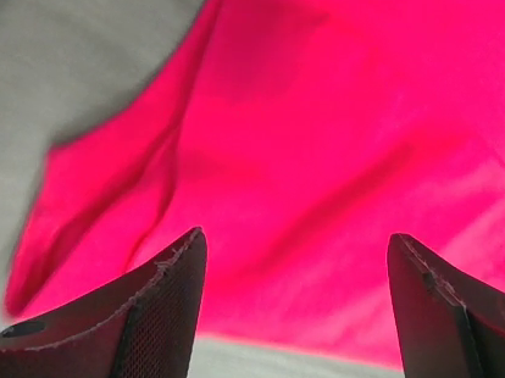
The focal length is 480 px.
the pink-red cloth near (392, 66) depth from viewpoint ... 19.1 centimeters.
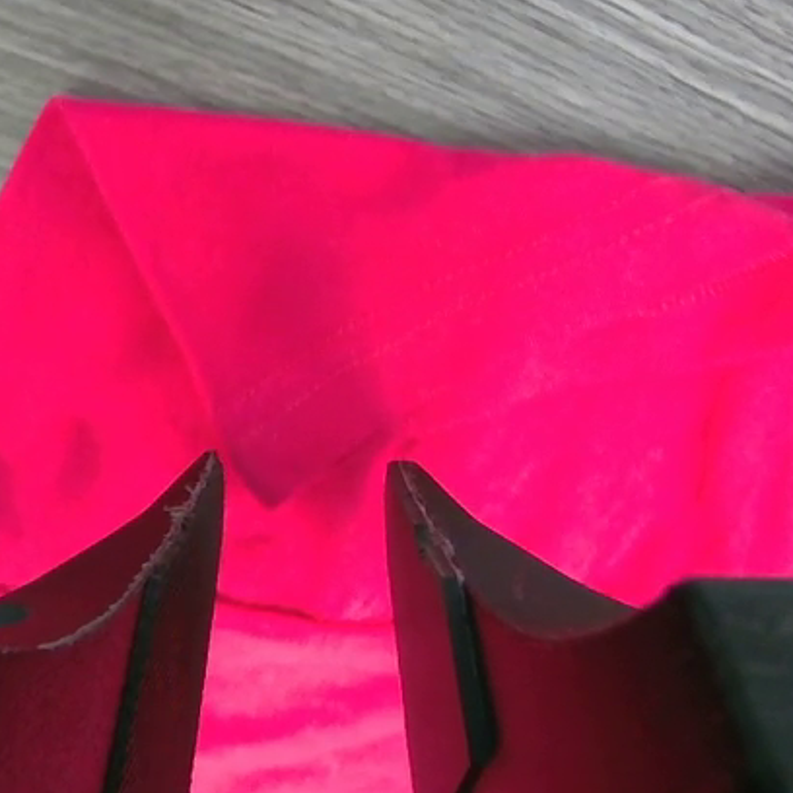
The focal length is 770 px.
the pink-red cloth near (655, 370) depth from viewpoint ... 16.3 centimeters.
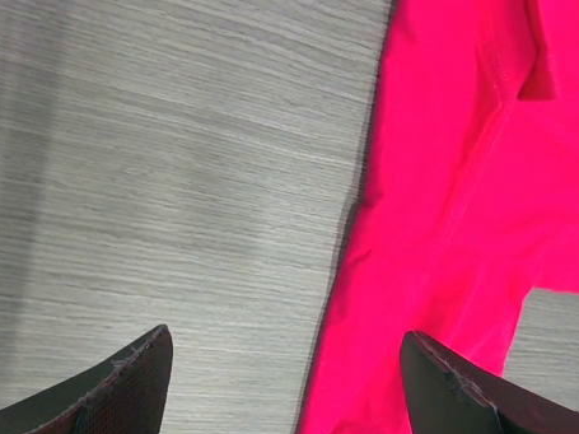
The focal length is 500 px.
the pink-red cloth near (538, 141) depth from viewpoint ... 31.8 centimeters.
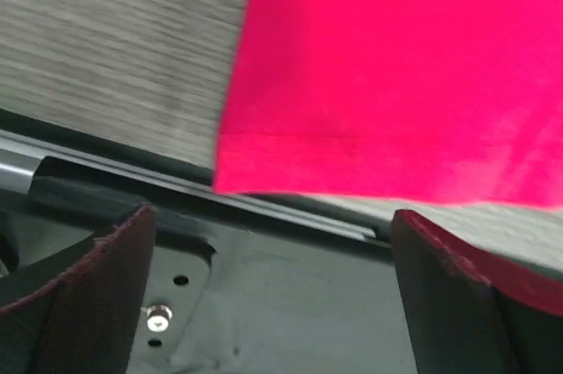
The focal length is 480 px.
the pink-red cloth near (457, 39) depth from viewpoint ... 14.9 centimeters.
